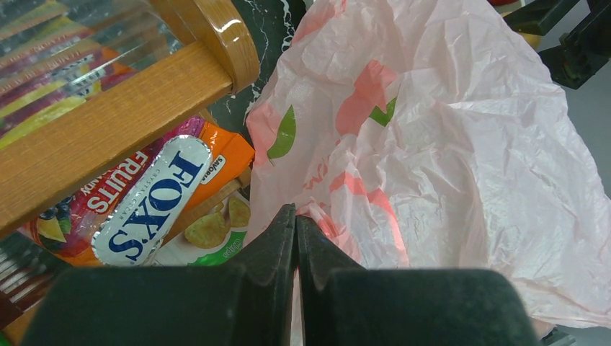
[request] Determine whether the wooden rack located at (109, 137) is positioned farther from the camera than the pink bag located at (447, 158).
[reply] No
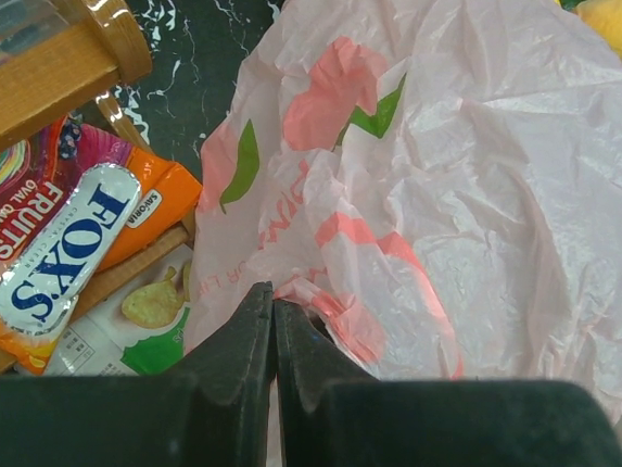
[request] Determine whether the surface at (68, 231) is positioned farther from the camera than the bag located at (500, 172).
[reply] Yes
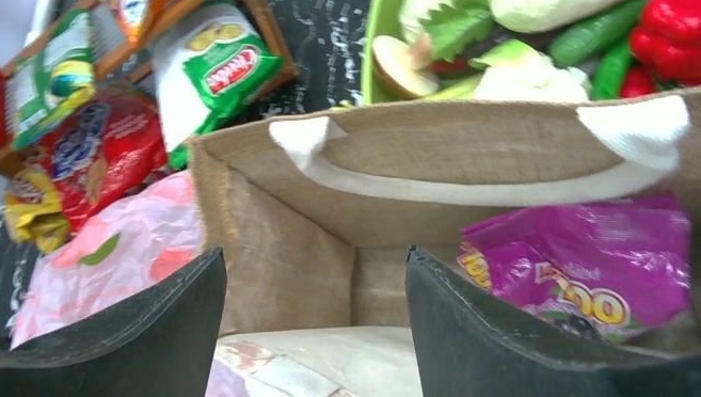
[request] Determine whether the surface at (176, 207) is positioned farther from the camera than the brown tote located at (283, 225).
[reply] Yes
